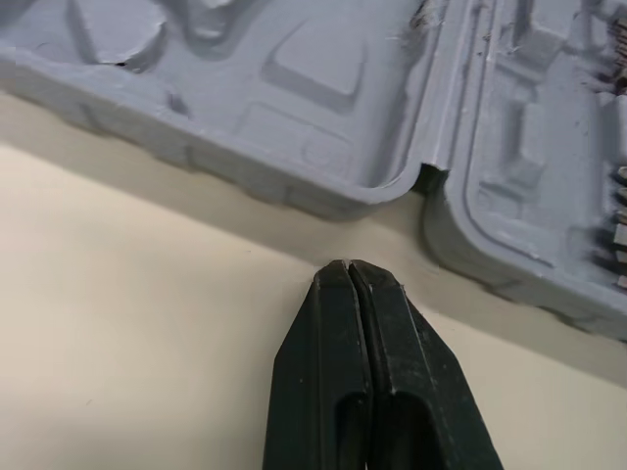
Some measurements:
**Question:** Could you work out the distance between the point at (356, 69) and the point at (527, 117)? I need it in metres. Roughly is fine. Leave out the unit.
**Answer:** 0.06

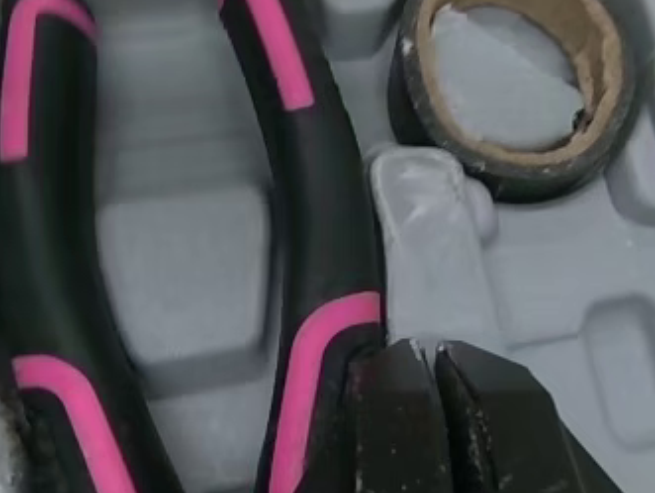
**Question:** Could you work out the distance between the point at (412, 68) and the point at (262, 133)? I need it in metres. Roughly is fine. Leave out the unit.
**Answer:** 0.03

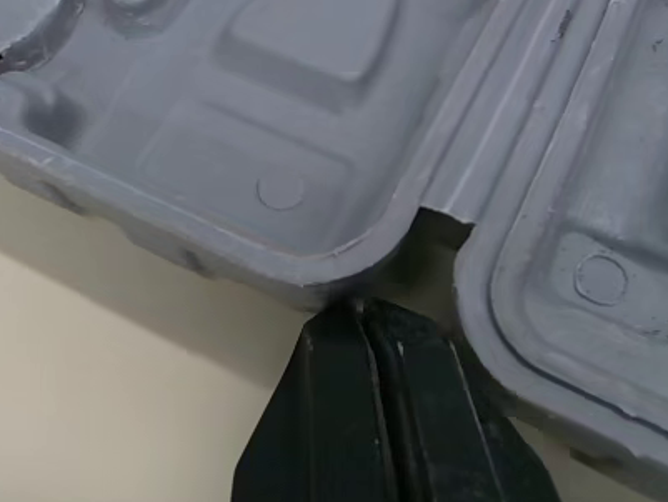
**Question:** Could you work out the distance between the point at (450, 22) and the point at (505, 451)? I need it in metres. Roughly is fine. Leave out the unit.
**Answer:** 0.08

